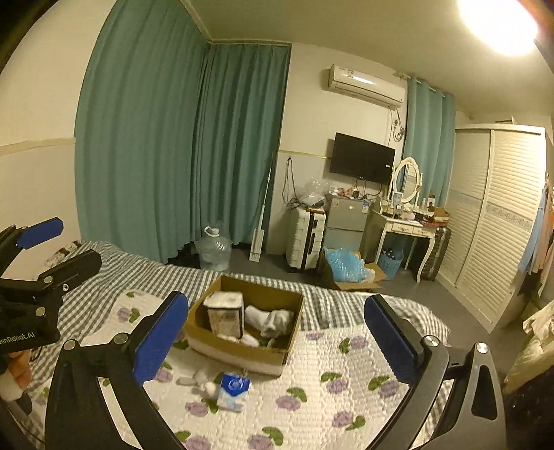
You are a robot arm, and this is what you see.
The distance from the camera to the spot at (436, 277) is 2.0m.
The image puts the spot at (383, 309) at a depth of 0.1m.
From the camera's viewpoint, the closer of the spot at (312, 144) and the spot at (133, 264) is the spot at (133, 264).
